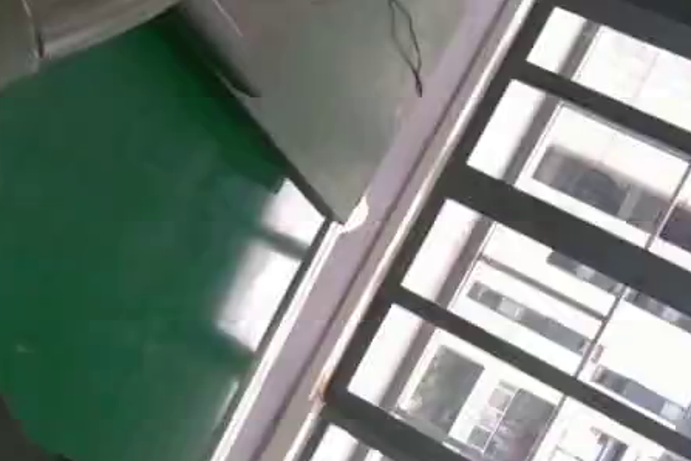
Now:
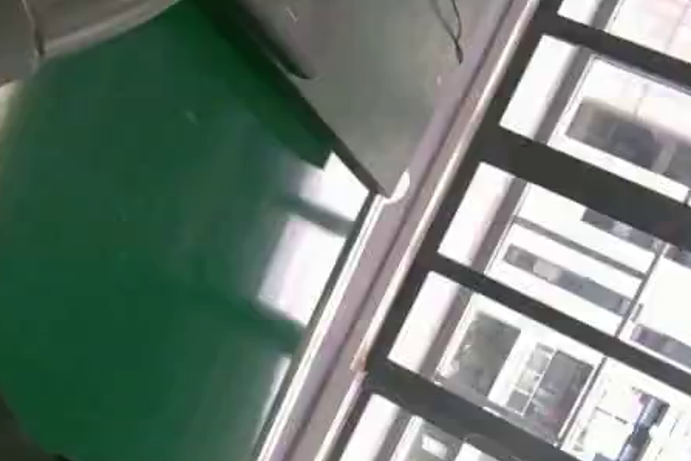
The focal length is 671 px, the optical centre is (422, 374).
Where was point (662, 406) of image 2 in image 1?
[620, 447]
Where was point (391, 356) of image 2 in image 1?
[351, 387]
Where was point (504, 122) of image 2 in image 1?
[472, 162]
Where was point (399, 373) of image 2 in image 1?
[358, 405]
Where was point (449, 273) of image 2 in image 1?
[412, 307]
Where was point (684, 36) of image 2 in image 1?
[648, 91]
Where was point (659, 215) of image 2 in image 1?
[621, 260]
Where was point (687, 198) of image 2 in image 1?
[647, 244]
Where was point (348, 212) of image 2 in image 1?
[302, 237]
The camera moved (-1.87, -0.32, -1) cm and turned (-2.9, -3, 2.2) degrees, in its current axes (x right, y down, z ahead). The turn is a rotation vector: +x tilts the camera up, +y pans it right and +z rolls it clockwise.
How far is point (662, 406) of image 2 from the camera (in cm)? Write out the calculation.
Match in image 1: (620, 447)
Lens distortion: small
With the camera's turn undone = (620, 447) rotated by (2.9, 3, -2.2) degrees = (660, 405)
Shift in x = 660 - 662 = -2 px, too small to triangulate
Estimated depth ≈ 281.5 cm
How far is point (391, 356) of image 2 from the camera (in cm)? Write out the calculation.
Match in image 1: (351, 387)
Lens distortion: small
With the camera's turn undone = (351, 387) rotated by (2.9, 3, -2.2) degrees = (386, 355)
Shift in x = 386 - 391 = -5 px, too small to triangulate
Estimated depth ≈ 305.8 cm
